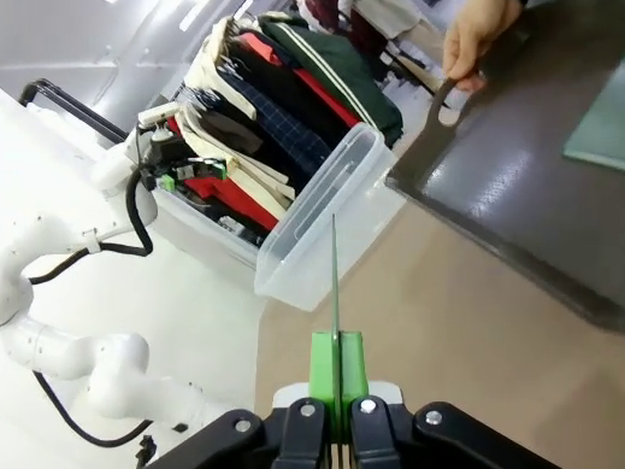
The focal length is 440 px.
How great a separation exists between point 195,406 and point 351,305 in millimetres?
492

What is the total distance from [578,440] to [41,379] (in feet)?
3.493

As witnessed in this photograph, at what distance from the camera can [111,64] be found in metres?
3.661

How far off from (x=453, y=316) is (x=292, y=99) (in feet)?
4.899

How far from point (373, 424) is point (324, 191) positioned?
29.15 inches

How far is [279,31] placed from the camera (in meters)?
1.664

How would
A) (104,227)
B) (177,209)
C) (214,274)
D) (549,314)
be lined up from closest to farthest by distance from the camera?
(549,314) → (104,227) → (214,274) → (177,209)

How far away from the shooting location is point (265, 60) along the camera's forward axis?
168.9 cm

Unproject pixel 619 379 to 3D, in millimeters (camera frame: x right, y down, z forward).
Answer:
(200, 95, 223)

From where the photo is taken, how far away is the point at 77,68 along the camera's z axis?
9.901 feet

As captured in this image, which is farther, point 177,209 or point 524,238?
point 177,209

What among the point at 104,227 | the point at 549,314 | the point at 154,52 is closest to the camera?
the point at 549,314

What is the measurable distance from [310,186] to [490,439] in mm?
759

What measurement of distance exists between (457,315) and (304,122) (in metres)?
1.488

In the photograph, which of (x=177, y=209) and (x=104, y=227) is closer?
(x=104, y=227)

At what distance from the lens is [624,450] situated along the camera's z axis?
0.190 m

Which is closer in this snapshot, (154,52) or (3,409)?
(3,409)

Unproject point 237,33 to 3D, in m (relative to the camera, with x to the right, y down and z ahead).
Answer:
(-0.343, -0.904, 1.798)

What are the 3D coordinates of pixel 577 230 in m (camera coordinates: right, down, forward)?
(0.164, -0.003, 0.235)

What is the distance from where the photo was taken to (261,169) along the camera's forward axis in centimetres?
193.3

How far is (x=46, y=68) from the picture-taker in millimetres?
2500

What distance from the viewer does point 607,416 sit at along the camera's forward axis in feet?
0.705

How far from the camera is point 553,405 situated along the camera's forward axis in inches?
10.18
